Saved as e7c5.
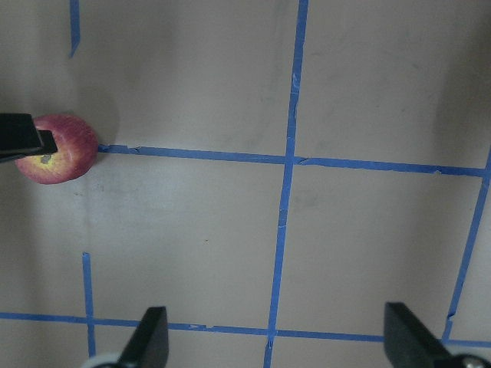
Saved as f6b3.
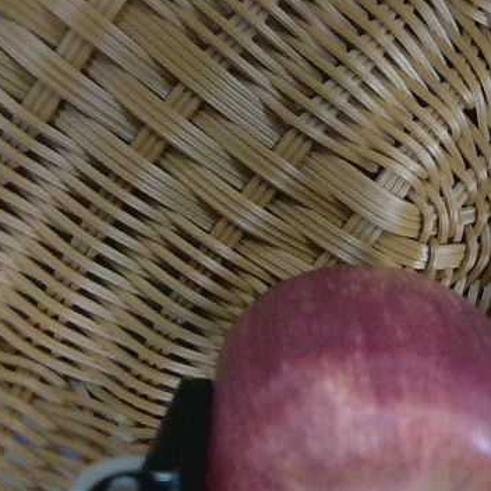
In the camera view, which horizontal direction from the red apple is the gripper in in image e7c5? right
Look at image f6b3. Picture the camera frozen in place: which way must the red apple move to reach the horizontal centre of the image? left
